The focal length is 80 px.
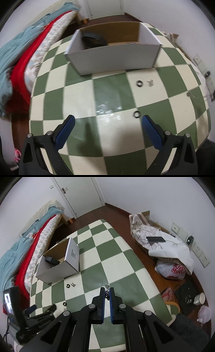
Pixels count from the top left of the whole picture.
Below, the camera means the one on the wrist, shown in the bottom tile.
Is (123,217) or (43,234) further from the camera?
(123,217)

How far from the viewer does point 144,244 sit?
58.0 centimetres

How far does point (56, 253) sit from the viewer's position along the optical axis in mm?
307

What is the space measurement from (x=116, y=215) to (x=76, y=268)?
1.456m

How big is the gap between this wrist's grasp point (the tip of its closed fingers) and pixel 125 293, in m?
0.075

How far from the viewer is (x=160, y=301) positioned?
0.150 meters

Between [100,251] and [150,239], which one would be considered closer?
[100,251]

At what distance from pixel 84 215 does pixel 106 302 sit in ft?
7.373

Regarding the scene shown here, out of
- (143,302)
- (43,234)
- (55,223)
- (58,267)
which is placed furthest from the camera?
(55,223)

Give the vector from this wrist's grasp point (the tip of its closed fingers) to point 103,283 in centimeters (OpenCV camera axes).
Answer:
(-1.0, 0.2, 8.8)

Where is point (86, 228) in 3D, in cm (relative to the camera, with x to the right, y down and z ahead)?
(-10.9, -21.6, 40.3)

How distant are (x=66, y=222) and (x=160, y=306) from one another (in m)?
2.409

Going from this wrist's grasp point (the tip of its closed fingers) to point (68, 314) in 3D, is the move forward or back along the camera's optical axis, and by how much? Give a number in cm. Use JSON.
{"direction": "back", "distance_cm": 7.2}

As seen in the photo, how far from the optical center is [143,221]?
0.615 metres

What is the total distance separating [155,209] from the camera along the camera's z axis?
0.539 meters

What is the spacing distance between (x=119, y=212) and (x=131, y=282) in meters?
1.607

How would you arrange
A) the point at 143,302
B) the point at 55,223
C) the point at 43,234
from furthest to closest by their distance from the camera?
the point at 55,223 > the point at 43,234 > the point at 143,302

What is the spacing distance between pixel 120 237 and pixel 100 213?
5.446 feet

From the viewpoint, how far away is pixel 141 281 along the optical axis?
0.189m

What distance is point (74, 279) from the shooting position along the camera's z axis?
252 millimetres

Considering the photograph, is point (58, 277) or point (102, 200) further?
point (102, 200)

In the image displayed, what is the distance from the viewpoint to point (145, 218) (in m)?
0.600

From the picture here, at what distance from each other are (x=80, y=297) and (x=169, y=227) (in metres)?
0.813

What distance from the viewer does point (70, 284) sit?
0.248 m

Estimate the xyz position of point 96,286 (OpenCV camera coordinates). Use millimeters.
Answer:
(-27, 47, 218)

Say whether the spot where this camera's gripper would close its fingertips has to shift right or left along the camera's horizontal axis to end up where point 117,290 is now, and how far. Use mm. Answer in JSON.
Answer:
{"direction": "right", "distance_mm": 25}

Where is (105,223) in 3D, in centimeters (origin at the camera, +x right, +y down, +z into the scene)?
(-1.0, -23.0, 37.7)
